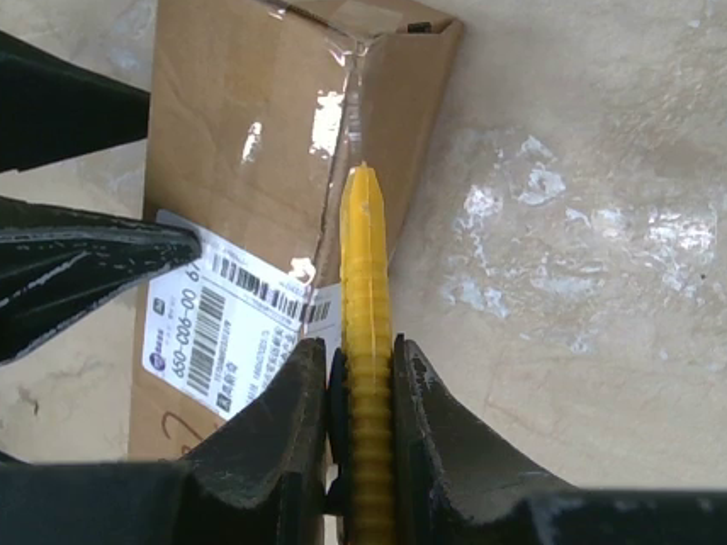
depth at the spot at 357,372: 4.9 in
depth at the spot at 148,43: 11.9 in
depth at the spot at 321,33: 7.0 in
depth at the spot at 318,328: 9.1 in
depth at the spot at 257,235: 8.7 in
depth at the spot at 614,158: 8.8 in
